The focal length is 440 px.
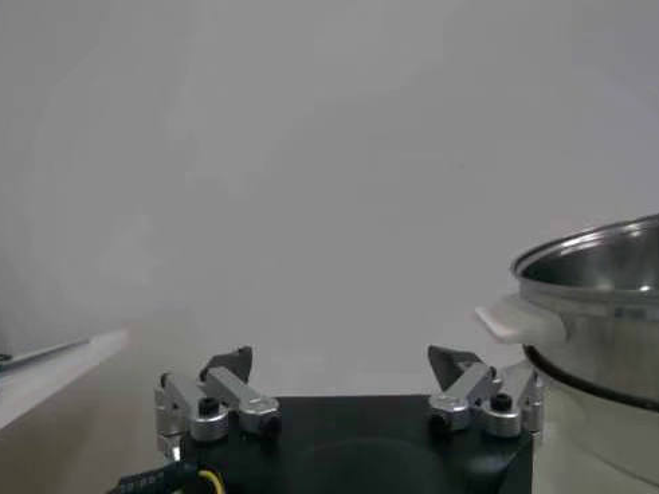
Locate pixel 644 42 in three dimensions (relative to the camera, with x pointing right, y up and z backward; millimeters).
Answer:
(419, 272, -593)

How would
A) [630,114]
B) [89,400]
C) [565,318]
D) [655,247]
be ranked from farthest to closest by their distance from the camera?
1. [89,400]
2. [630,114]
3. [655,247]
4. [565,318]

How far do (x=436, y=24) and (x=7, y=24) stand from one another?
645 millimetres

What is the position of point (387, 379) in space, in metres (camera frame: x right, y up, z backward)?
(0.087, -0.199, -0.666)

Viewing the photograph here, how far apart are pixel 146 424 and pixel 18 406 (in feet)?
1.098

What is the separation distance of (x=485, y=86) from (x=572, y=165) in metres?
0.163

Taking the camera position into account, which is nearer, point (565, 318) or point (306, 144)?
point (565, 318)

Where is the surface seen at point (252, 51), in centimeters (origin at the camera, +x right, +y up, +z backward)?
(-11.0, 28.0, -63.0)

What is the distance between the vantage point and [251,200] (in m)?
0.647

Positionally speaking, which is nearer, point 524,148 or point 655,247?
point 655,247

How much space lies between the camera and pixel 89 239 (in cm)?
67.0

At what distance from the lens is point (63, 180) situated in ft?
2.183

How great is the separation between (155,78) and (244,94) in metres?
0.139

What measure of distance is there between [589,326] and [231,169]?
0.506m

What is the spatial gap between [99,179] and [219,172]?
18.8cm

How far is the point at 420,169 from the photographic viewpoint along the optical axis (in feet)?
2.059

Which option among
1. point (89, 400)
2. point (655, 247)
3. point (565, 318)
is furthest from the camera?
point (89, 400)

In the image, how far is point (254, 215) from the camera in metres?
0.649

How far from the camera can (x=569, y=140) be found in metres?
0.611

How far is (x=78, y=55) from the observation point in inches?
25.66

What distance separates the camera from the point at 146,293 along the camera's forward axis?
672 mm

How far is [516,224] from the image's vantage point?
629mm

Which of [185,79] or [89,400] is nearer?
[185,79]
